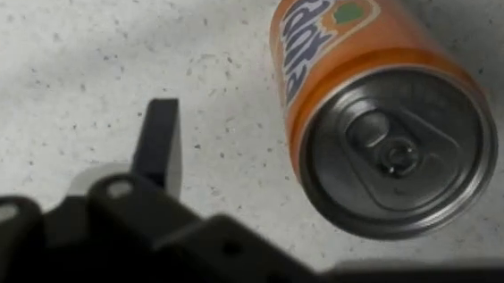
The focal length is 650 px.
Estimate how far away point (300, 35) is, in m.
0.214
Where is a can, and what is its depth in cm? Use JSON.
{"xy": [392, 137], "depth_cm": 17.6}
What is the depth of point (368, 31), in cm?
19.0
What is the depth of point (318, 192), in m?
0.182
